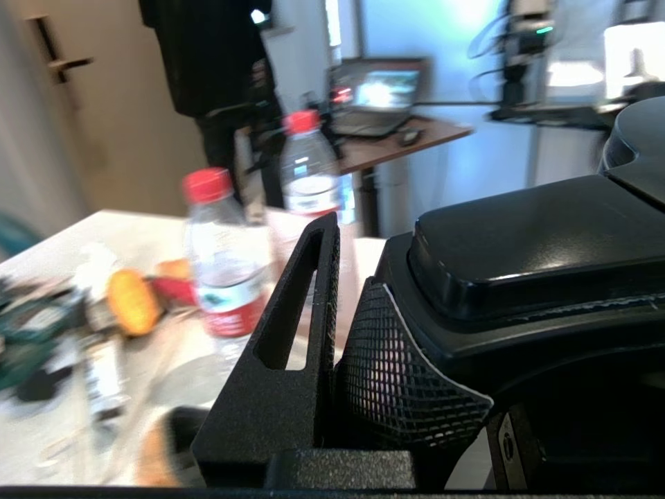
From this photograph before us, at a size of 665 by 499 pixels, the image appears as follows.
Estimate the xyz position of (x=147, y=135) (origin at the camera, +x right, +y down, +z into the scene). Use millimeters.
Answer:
(-984, -609, 2473)

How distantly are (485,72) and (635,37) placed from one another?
0.43 meters

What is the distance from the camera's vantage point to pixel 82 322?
1.750ft

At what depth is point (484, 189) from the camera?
174.0 cm

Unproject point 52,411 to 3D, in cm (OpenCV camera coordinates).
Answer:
(-27.3, 15.8, 45.0)

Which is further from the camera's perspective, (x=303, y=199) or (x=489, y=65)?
(x=489, y=65)

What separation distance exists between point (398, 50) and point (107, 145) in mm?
1502

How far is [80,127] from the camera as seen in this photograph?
211.3 cm

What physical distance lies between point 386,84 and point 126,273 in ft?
3.85

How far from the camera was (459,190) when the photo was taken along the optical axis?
1.79m

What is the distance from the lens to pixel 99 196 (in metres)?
2.25

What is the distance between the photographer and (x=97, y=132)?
2197 mm

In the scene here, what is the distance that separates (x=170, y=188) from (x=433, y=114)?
5.522ft

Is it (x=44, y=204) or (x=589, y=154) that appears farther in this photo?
(x=44, y=204)

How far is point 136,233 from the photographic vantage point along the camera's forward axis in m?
0.80

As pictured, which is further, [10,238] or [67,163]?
[67,163]

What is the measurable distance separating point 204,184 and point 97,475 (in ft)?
0.85

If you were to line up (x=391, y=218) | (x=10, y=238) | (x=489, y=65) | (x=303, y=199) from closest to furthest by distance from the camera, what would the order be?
(x=303, y=199) → (x=10, y=238) → (x=489, y=65) → (x=391, y=218)

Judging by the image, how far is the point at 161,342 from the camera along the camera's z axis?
52.1cm

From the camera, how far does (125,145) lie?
2.35 m

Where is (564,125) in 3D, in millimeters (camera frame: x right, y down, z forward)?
(686, -366, 1287)

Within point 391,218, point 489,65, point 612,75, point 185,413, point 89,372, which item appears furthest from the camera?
point 391,218

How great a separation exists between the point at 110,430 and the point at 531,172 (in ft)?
5.32
